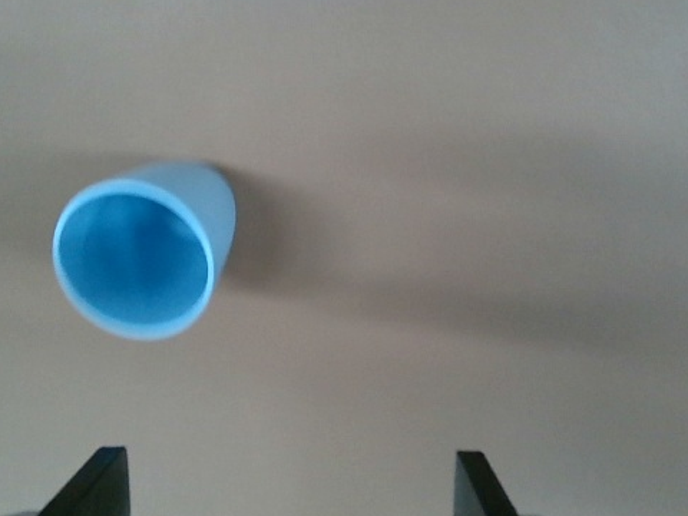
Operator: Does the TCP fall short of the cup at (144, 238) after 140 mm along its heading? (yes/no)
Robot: yes
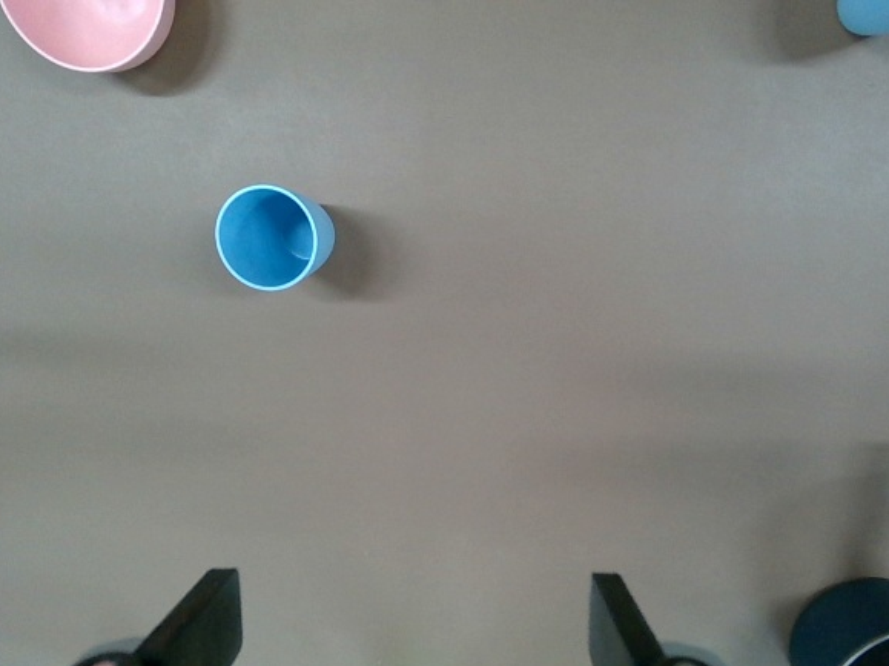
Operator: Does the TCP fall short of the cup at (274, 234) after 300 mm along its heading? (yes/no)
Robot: yes
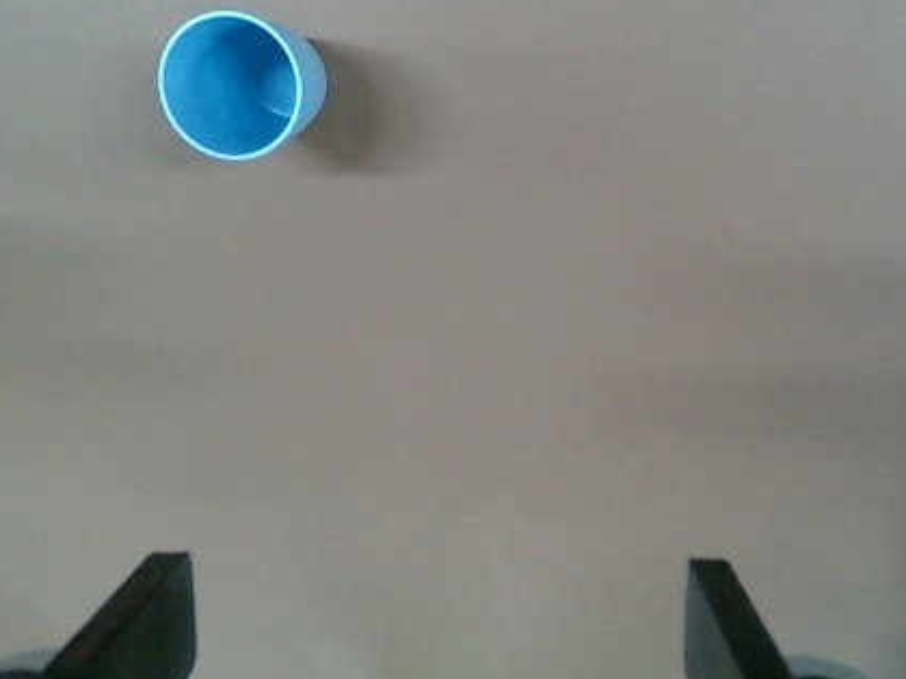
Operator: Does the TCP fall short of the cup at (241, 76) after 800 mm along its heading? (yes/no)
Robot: no
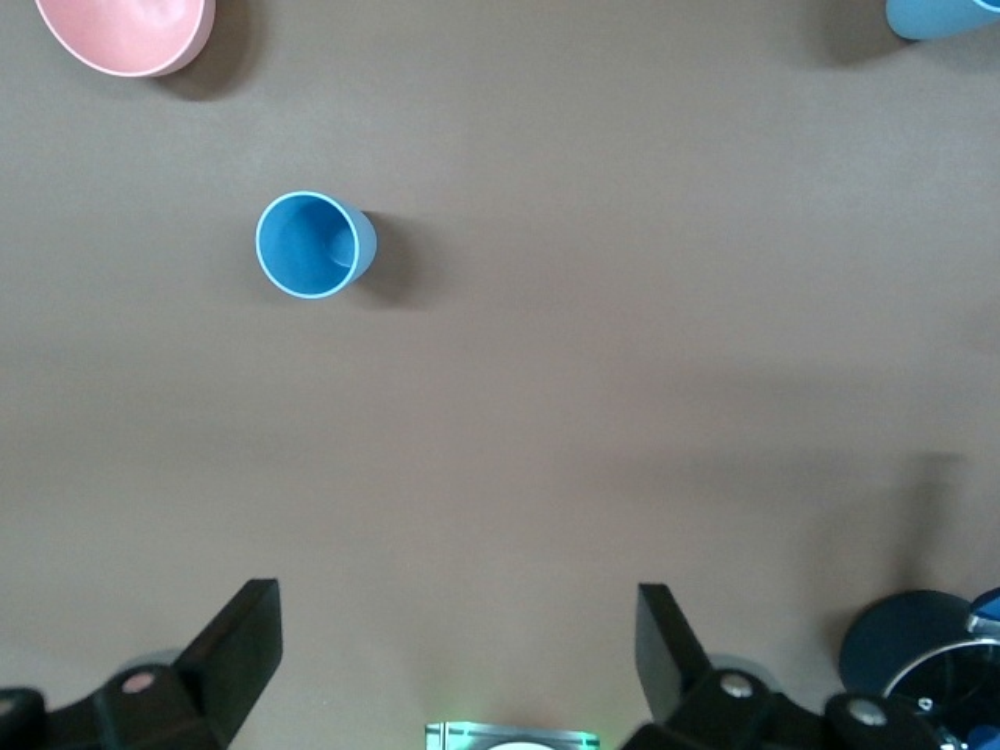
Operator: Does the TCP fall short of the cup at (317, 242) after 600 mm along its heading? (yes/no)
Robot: no
